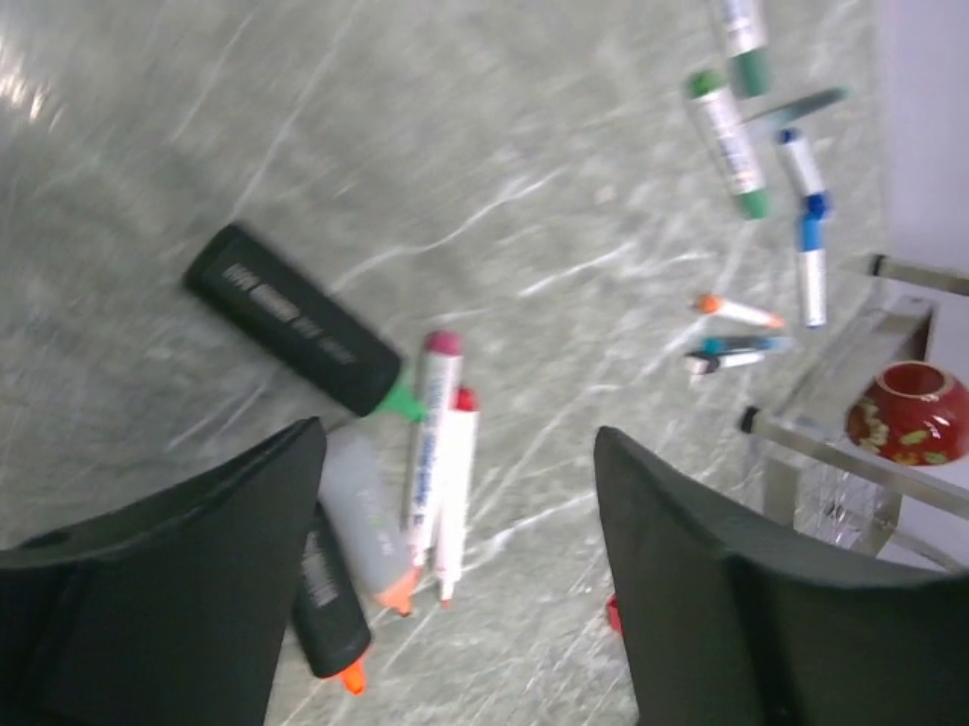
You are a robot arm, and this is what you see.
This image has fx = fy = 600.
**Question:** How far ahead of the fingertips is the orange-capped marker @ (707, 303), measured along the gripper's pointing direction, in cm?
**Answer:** 18.6 centimeters

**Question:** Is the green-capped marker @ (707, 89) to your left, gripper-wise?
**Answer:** No

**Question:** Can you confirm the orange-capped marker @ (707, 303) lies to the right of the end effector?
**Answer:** Yes

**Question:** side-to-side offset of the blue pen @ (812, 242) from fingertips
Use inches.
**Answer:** 10.0 inches right

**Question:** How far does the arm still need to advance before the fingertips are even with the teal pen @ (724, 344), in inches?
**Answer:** 7.6 inches

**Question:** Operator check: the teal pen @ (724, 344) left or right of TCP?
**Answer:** Right

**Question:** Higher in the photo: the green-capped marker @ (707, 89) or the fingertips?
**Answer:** The green-capped marker @ (707, 89)

